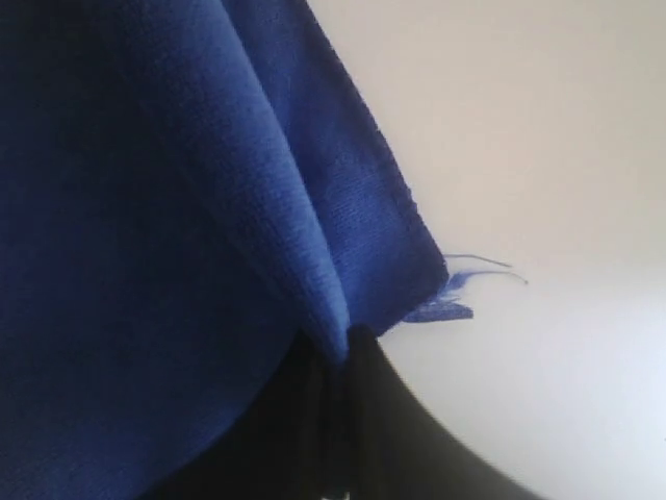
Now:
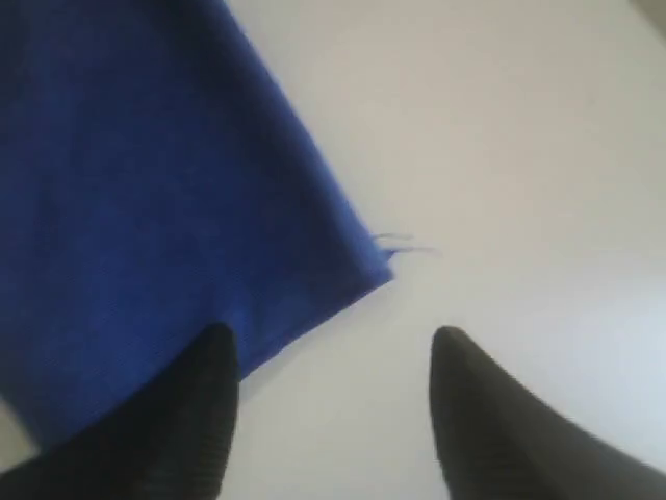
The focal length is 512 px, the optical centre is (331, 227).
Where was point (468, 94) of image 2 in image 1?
[570, 28]
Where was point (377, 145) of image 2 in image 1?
[449, 82]
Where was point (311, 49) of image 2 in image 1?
out of view
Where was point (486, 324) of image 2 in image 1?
[576, 344]
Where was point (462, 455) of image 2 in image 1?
on the gripper
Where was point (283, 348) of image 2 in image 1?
hidden
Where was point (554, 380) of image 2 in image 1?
[653, 424]
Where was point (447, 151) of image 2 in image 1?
[540, 102]
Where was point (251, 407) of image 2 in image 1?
hidden
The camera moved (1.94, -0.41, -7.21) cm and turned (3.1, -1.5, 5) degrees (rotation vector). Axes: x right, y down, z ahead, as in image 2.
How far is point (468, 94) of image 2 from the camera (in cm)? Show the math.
Match in image 1: (570, 28)
Lens distortion: small
With the camera's turn undone = (570, 28) rotated by (-3.1, 1.5, -5) degrees = (564, 37)
Parallax in x = 564 − 468 = 96 px
Pixels from centre = 564 − 331 = 233 px
Depth = (focal length × move right − pixels from centre × move ahead) / parallax = (512 × 1.94 − 233 × (-7.21)) / 96 = (993.28 − (-1679.93)) / 96 = 2673.21 / 96 = 27.8 cm
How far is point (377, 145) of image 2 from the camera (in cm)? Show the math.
Match in image 1: (449, 82)
Lens distortion: small
With the camera's turn undone = (449, 82) rotated by (-3.1, 1.5, -5) degrees = (450, 101)
Parallax in x = 450 − 377 = 73 px
Pixels from centre = 450 − 331 = 119 px
Depth = (focal length × move right − pixels from centre × move ahead) / parallax = (512 × 1.94 − 119 × (-7.21)) / 73 = (993.28 − (-857.99)) / 73 = 1851.27 / 73 = 25.4 cm
